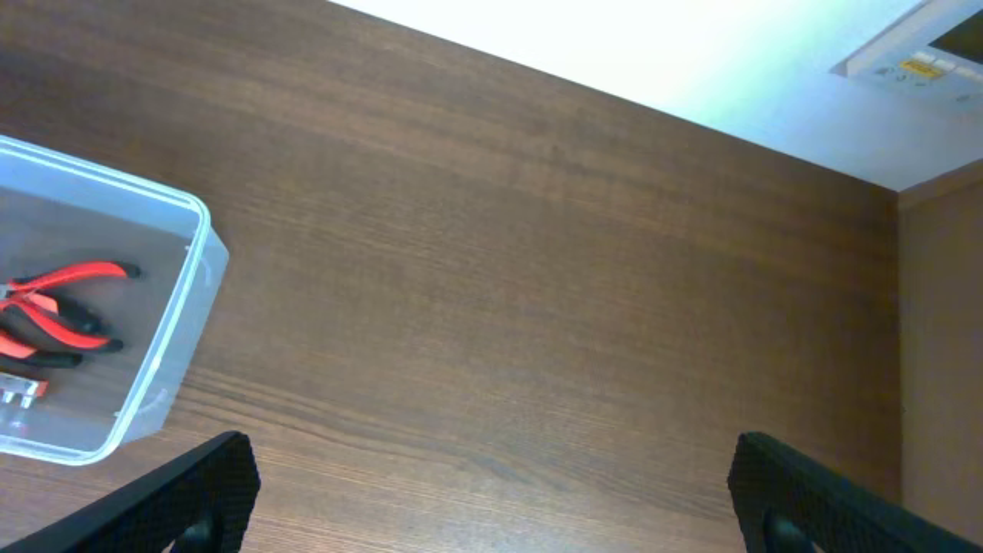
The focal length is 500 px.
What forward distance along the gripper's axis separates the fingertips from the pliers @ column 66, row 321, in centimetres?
25.8 centimetres more.
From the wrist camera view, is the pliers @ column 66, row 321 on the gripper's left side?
yes
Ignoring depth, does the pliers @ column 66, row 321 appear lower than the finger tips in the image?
No.
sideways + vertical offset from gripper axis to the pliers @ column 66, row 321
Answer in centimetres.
Go 32.7 centimetres to the left and 12.0 centimetres down.
